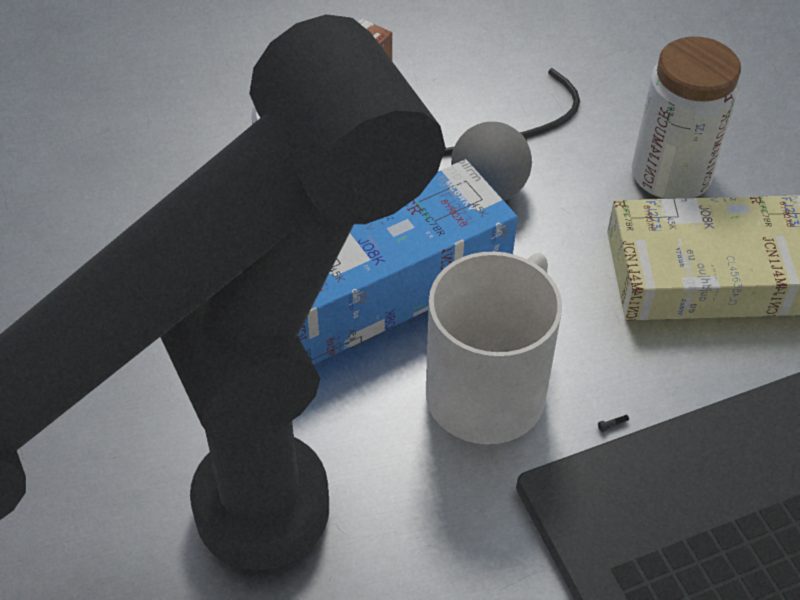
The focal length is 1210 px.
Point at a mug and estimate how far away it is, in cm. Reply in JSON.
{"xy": [491, 321], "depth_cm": 89.5}
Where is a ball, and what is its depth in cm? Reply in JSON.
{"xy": [496, 156], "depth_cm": 96.4}
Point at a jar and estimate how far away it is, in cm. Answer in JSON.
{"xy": [686, 117], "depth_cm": 93.9}
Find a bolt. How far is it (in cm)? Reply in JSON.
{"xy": [612, 422], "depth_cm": 87.3}
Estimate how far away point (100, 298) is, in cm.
60.3
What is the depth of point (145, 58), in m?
1.126
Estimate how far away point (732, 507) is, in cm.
82.4
